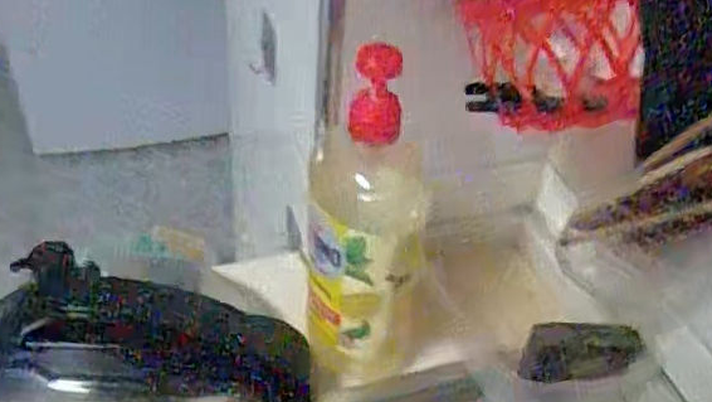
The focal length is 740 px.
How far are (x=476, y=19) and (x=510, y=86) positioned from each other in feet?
0.290

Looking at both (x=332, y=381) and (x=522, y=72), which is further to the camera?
(x=332, y=381)

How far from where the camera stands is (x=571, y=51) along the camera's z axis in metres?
0.480

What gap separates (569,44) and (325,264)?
0.734ft

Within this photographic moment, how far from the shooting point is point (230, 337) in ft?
1.790

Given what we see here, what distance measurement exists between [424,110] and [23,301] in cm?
32.0

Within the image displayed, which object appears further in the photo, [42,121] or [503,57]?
[42,121]

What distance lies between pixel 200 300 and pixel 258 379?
0.075 meters

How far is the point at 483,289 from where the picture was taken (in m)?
0.573

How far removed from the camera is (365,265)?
0.523 meters

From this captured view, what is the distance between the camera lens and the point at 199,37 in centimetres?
43.1

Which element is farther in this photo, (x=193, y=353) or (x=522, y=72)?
(x=193, y=353)

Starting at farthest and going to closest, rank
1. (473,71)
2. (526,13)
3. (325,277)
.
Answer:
(325,277) → (473,71) → (526,13)

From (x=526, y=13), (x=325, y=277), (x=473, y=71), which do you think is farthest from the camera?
(x=325, y=277)

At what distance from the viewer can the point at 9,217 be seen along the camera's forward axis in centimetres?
58.2

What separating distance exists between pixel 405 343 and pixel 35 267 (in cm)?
28.4

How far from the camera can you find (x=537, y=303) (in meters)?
0.588

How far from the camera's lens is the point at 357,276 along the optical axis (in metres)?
0.531

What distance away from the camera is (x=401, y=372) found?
587 mm

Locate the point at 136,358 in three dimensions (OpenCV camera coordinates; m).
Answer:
(-0.160, 0.115, 0.539)

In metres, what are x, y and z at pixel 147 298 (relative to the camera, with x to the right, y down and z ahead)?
(-0.149, 0.070, 0.530)

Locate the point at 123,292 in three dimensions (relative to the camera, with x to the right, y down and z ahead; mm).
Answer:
(-165, 65, 525)

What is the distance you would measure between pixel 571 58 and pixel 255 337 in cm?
29.9
